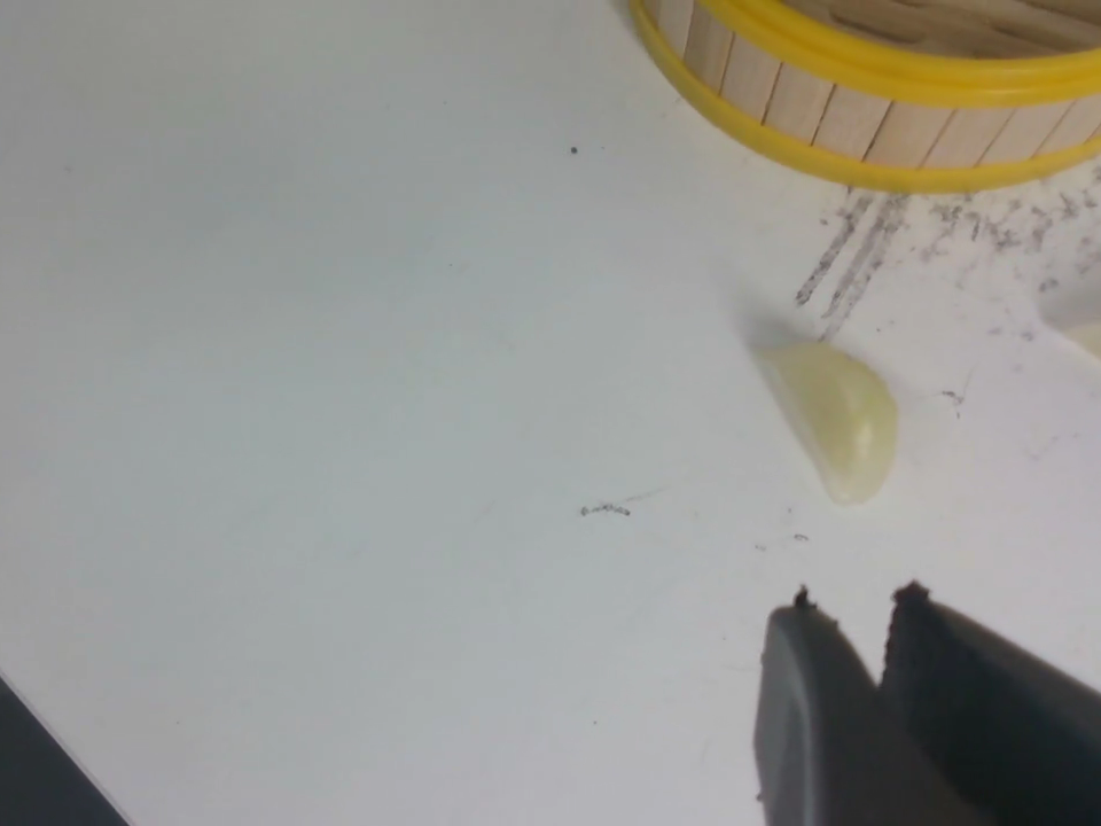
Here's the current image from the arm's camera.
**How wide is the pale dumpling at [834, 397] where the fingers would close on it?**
Approximately 3 centimeters.

